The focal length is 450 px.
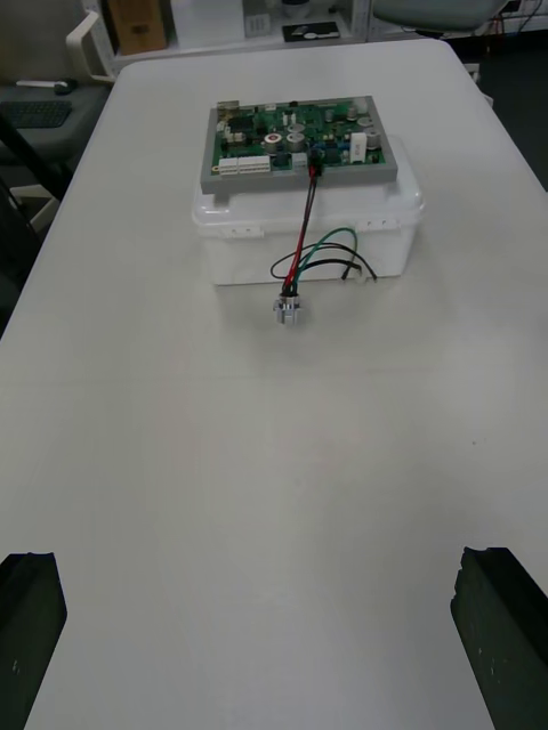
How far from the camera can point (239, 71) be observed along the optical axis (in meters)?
1.003

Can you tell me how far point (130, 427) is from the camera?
1.485 feet

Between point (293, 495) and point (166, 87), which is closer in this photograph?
point (293, 495)

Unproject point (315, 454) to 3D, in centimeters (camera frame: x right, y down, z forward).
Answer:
(4.3, 8.6, 42.2)

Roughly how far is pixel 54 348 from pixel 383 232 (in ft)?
1.305

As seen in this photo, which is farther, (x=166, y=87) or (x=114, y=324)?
(x=166, y=87)

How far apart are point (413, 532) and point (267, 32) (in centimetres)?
287.8

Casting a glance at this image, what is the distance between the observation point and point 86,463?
1.413ft

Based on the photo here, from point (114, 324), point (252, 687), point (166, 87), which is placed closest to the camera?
point (252, 687)

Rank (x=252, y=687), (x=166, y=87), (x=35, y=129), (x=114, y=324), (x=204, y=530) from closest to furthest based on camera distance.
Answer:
1. (x=252, y=687)
2. (x=204, y=530)
3. (x=114, y=324)
4. (x=166, y=87)
5. (x=35, y=129)

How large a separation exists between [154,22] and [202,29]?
250mm

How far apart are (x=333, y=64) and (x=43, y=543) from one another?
1.085m

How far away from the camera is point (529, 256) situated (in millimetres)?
566

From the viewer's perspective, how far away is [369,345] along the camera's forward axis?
496 millimetres

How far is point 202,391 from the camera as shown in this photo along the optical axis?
0.473 metres

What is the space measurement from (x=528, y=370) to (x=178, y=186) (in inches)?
22.64

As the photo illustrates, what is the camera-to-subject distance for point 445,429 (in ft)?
1.401

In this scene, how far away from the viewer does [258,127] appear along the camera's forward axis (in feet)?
1.647

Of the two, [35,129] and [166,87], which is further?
[35,129]

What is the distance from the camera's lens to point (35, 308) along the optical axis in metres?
0.567

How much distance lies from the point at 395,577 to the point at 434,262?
387mm

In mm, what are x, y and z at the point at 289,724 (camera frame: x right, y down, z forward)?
(13, 246, 300)

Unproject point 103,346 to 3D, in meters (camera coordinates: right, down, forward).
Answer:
(-0.195, -0.020, 0.522)
